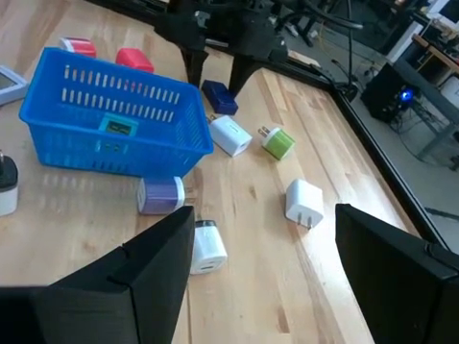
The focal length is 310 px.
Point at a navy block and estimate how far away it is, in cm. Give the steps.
Position in the image: (218, 94)
Endpoints: (209, 81), (230, 115)
Span in the image = √((230 − 209)² + (115 − 81)²) = 40 px
True span ≈ 6.2 cm
Distance = focal length × true span ÷ span in the image = 310 × 6.2 ÷ 40 = 48.0 cm
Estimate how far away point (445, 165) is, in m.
3.22
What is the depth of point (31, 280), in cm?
21.0
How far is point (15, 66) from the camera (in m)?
0.34
